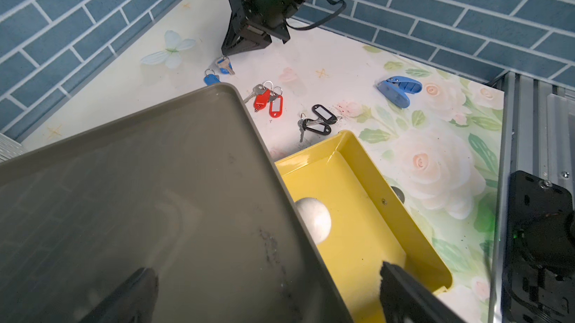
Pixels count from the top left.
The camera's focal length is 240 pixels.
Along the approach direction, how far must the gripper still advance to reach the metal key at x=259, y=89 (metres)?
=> 0.363 meters
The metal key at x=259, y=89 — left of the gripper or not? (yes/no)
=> yes
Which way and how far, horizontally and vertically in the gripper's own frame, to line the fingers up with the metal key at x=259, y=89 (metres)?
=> left by 0.015 meters, down by 0.038 meters
